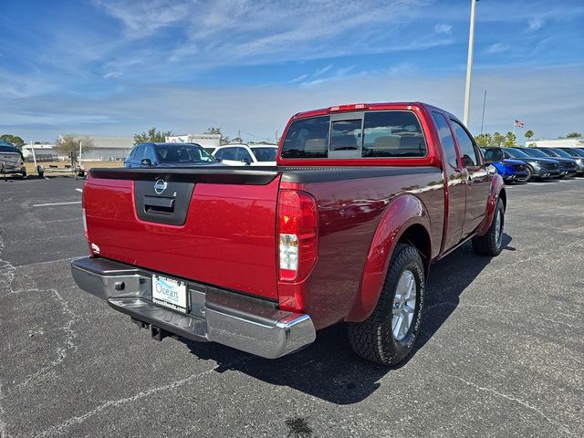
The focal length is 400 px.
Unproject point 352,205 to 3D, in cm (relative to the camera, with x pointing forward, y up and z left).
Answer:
(231, 8, -35)

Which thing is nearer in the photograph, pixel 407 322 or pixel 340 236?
pixel 340 236

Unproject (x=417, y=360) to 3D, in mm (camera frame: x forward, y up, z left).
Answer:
(2967, -1044, -923)

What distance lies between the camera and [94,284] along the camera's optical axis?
288 centimetres

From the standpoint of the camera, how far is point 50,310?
3.87 meters

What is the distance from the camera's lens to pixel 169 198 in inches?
97.3

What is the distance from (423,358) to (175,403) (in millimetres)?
1780

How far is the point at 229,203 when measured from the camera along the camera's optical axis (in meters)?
2.18

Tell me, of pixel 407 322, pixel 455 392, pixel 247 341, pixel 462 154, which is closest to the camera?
pixel 247 341

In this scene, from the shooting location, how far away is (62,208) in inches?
423

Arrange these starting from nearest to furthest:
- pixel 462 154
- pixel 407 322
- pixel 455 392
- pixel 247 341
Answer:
pixel 247 341 < pixel 455 392 < pixel 407 322 < pixel 462 154

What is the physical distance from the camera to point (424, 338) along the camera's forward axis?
10.9 feet

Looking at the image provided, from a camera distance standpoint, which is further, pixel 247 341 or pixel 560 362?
pixel 560 362

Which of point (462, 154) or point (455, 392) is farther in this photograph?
point (462, 154)

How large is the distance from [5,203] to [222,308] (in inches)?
493

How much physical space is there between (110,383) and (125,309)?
499mm

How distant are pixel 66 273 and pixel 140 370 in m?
2.87

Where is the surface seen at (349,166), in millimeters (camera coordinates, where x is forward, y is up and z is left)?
(4223, 549, -597)

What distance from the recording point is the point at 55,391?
8.51 ft

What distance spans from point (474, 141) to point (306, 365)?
11.7ft

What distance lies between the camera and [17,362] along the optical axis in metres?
2.95

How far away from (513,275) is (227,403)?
4.06 m

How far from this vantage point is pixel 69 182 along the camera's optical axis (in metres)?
20.7
